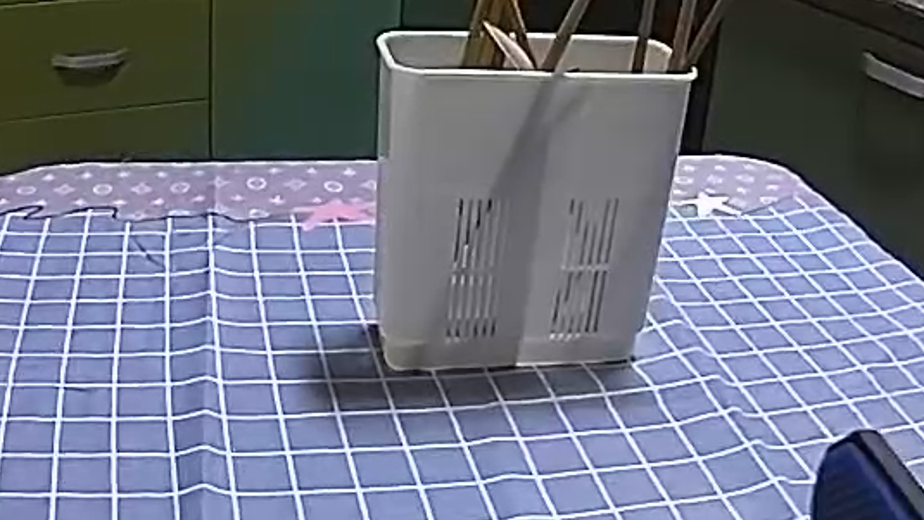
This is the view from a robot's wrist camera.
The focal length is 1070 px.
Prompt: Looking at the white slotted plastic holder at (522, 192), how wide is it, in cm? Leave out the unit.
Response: 14.0

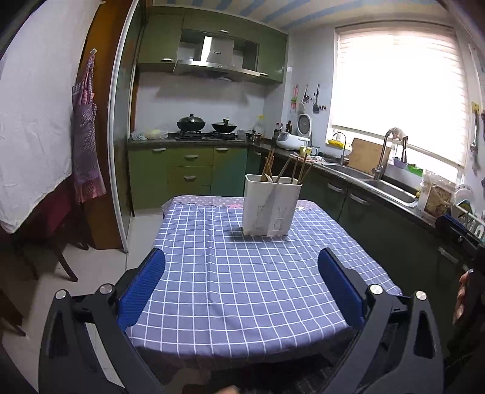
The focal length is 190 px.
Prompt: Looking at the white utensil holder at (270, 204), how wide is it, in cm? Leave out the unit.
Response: 14.0

